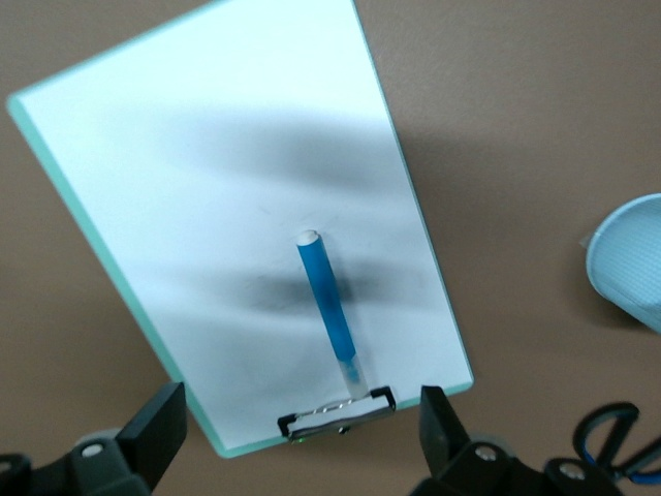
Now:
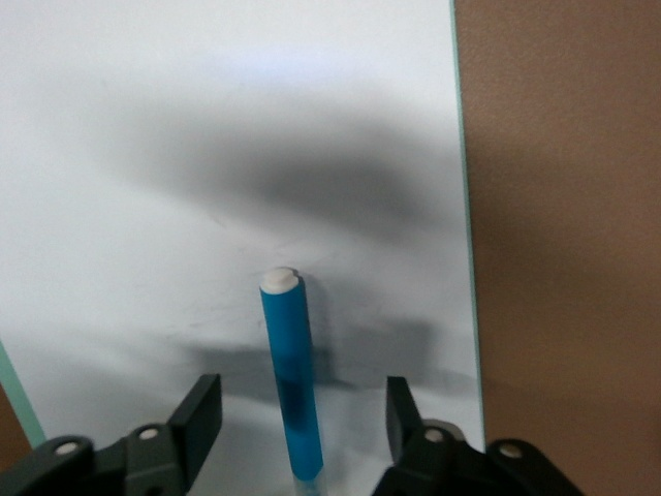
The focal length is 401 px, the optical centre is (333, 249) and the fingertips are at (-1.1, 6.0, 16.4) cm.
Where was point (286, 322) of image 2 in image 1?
[315, 261]
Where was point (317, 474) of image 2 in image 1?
[353, 357]
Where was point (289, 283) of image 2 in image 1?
[313, 238]
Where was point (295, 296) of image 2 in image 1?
[318, 245]
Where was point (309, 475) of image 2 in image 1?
[347, 357]
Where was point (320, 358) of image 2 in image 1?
[341, 283]
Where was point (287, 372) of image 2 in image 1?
[322, 292]
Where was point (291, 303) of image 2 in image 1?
[316, 249]
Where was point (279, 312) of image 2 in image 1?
[310, 256]
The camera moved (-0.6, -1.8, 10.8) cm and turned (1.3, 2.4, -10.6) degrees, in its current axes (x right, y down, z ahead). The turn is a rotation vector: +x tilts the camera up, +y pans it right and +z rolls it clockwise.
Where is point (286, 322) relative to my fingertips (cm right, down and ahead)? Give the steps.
Match in image 1: (315, 261)
Lens distortion: small
With the camera's turn undone = (315, 261) rotated by (-1.3, -2.4, 10.6) degrees = (295, 265)
Shift in y = 265 - 322 = -57 px
Pixels from centre = 265 - 249 = 16 px
Depth = (focal length · move down - pixels from centre · move ahead) / shift = (401 · (-1.8) - 16 · 10.8) / (-57) = (-721.8 - 172.8) / (-57) = -894.6 / (-57) = 15.7 cm
Right of the camera = (x - centre x) · depth / focal length = (286 - 333) · 15.7 / 401 = -1.8 cm
Down from the camera = (y - centre y) · depth / focal length = (322 - 249) · 15.7 / 401 = 2.9 cm
From the fingertips = (right, down, depth) - fingertips = (-1.8, 2.9, 15.7) - (-1.1, 6.0, 16.4) = (-0.7, -3.1, -0.7) cm
If I closed now, would that point be between the fingertips? no
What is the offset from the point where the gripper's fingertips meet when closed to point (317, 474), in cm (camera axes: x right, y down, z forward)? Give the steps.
Match in image 1: (353, 357)
Lens distortion: small
With the camera's turn undone = (353, 357) rotated by (-1.3, -2.4, 10.6) degrees = (315, 367)
Shift in y = 367 - 474 = -107 px
Pixels from centre = 367 - 249 = 118 px
Depth = (focal length · move down - pixels from centre · move ahead) / shift = (401 · (-1.8) - 118 · 10.8) / (-107) = (-721.8 - 1274.4) / (-107) = -1996.2 / (-107) = 18.7 cm
Right of the camera = (x - centre x) · depth / focal length = (317 - 333) · 18.7 / 401 = -0.7 cm
Down from the camera = (y - centre y) · depth / focal length = (474 - 249) · 18.7 / 401 = 10.5 cm
From the fingertips = (right, down, depth) - fingertips = (-0.7, 10.5, 18.7) - (-1.1, 6.0, 16.4) = (0.4, 4.5, 2.3) cm
If I closed now, would that point be between the fingertips? no
